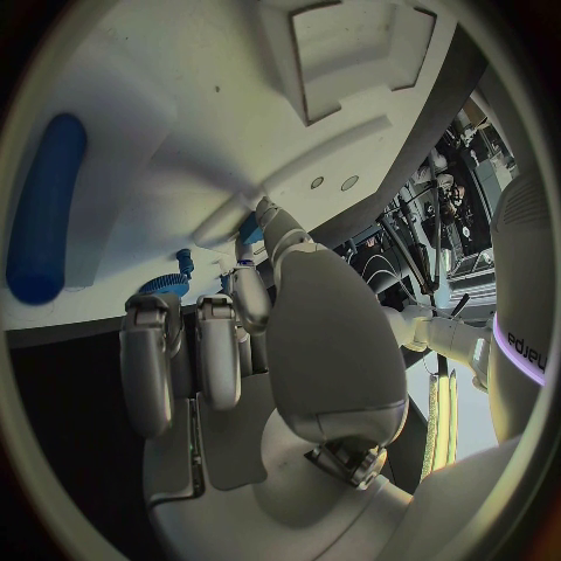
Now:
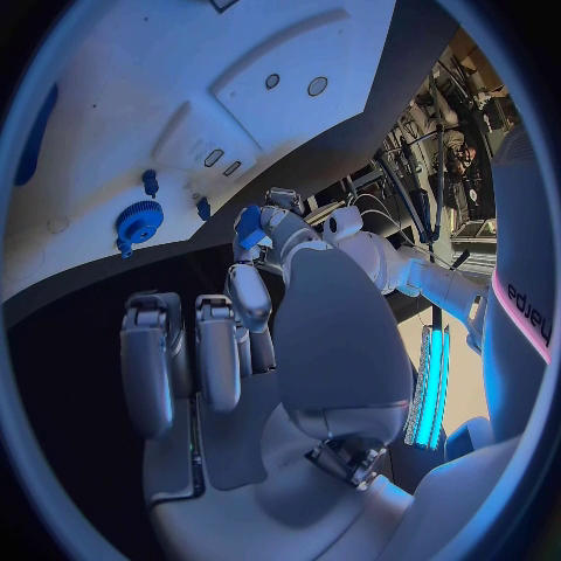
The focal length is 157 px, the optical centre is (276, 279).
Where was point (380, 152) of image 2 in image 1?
[381, 215]
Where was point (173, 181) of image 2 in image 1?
[204, 259]
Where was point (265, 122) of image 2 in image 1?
[300, 213]
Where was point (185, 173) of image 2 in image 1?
[217, 252]
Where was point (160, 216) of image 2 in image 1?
[186, 288]
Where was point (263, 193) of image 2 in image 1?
hidden
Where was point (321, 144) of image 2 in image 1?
[336, 221]
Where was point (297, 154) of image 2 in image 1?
[314, 231]
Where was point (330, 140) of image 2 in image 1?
[343, 217]
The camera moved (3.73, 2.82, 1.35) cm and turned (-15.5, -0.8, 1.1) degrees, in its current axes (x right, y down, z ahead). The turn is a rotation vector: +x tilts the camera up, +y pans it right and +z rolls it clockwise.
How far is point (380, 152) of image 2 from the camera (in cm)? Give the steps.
In image 1: (381, 215)
Lens distortion: too large to triangulate
Depth by eye ≈ 42.4 cm
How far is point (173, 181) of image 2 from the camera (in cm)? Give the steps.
In image 1: (204, 259)
Lens distortion: too large to triangulate
Depth by eye ≈ 14.1 cm
